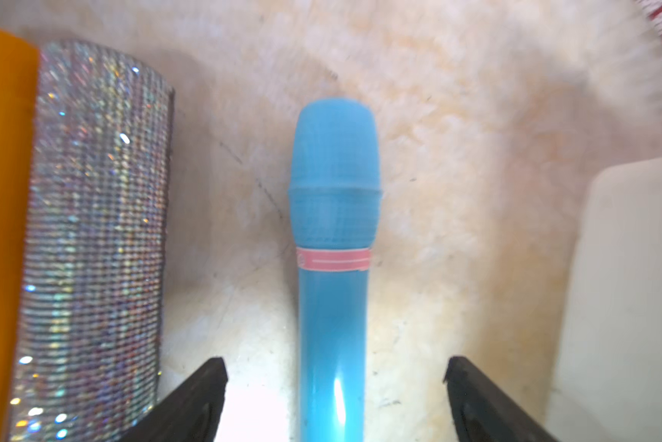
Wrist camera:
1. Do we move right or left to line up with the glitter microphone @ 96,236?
Left.
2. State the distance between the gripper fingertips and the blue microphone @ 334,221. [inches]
The fingertips are 2.1 in from the blue microphone @ 334,221.
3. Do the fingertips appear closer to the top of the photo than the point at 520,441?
Yes.
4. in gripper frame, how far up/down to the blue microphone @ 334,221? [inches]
The up/down offset of the blue microphone @ 334,221 from the tool axis, in the end effector's frame, is 1.5 in up.
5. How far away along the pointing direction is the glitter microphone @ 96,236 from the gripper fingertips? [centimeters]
Around 1.2 cm to go.
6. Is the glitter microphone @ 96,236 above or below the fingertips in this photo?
In the photo, the glitter microphone @ 96,236 is above the fingertips.
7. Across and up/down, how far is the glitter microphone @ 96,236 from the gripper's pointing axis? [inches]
The alignment correction needed for the glitter microphone @ 96,236 in the gripper's own frame is 3.1 in to the left and 1.8 in up.
